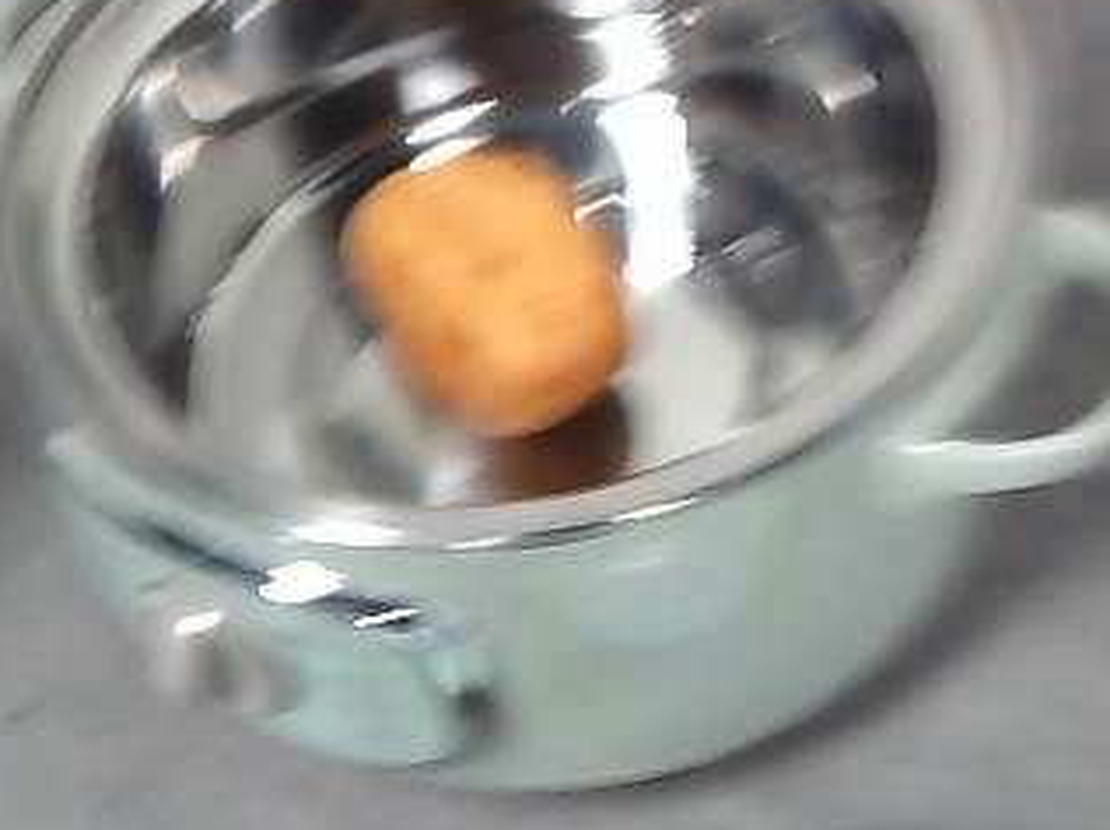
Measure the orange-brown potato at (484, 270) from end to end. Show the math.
Real size ≈ 7.4 cm
Edge pixels: (430, 170), (565, 420)
Size in the image = √((565 - 430)² + (420 - 170)²) = 284 px
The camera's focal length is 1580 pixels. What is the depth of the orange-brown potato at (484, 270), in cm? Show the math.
Distance = focal length × real size / size in the image = 1580 × 7.4 / 284 = 41.2 cm
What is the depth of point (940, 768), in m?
0.403
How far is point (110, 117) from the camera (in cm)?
40.7
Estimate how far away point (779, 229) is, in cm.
42.8
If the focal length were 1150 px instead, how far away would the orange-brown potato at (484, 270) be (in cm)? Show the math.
Distance = focal length × real size / size in the image = 1150 × 7.4 / 284 = 30.0 cm
